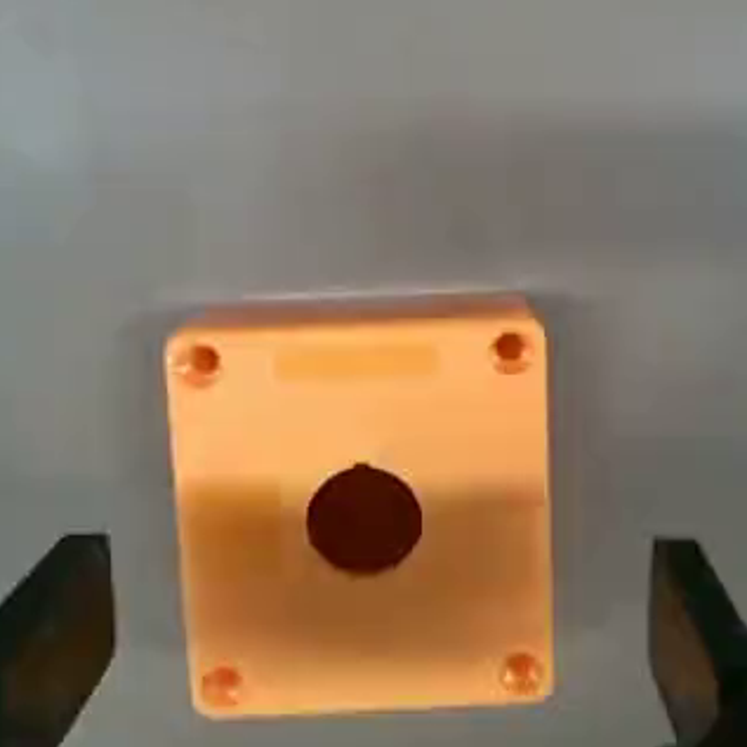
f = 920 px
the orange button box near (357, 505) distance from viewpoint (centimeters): 17.5
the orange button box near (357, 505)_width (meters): 0.071
